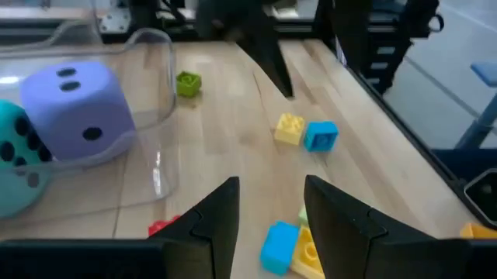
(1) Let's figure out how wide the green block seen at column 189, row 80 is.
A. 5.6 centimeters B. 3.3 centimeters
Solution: B
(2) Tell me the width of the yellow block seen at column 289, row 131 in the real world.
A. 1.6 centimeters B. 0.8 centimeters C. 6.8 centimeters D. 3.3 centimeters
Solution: D
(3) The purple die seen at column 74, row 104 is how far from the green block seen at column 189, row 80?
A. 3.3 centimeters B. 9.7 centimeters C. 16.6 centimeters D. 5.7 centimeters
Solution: C
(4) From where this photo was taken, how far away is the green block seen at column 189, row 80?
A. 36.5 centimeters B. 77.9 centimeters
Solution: A
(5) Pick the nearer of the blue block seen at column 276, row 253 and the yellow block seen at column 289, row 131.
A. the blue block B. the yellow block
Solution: A
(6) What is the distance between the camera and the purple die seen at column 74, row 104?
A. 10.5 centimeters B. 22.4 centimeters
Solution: B
